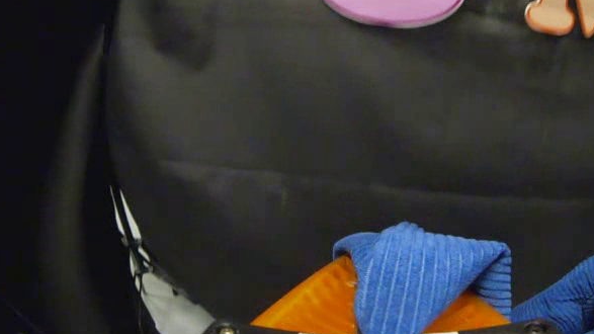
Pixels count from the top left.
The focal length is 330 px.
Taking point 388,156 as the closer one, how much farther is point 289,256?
3.8 inches
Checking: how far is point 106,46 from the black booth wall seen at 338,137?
17.8 inches
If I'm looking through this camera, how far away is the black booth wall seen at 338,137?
19.9 inches
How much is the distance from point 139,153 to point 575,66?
31.5 inches
